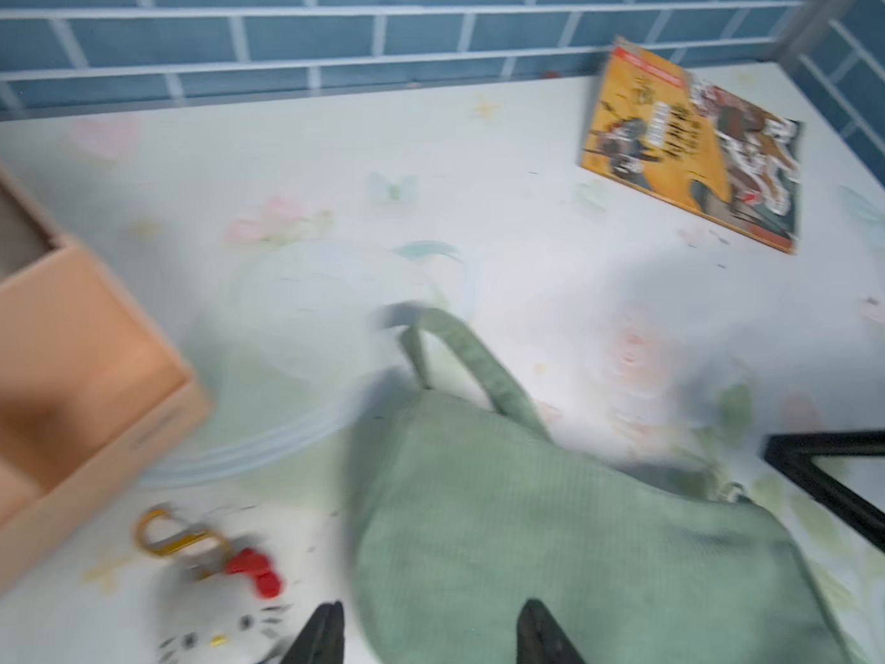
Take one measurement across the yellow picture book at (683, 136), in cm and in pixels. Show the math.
Real size ≈ 23.1 cm
Endpoints: (598, 100), (797, 184)
Size in the image = sqrt((797 - 598)^2 + (184 - 100)^2) = 216 px
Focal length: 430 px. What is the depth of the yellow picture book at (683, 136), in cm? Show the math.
Distance from the camera = focal length * real size / size in the image = 430 * 23.1 / 216 = 46.0 cm
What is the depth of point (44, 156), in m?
0.321
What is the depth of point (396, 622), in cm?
21.7
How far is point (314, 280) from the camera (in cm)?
31.9
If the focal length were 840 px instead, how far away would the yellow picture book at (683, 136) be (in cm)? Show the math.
Distance from the camera = focal length * real size / size in the image = 840 * 23.1 / 216 = 89.8 cm
